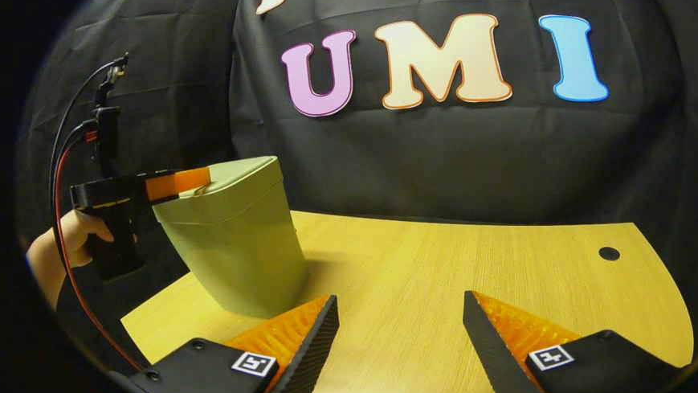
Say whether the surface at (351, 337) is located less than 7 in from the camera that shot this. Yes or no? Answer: No.
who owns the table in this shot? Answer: can't tell from the photo
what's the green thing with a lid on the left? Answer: a lidded bin
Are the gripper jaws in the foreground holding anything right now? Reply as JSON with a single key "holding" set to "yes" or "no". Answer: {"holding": "no"}
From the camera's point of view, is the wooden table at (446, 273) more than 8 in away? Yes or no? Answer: Yes.
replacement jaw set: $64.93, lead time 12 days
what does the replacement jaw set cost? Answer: $64.93
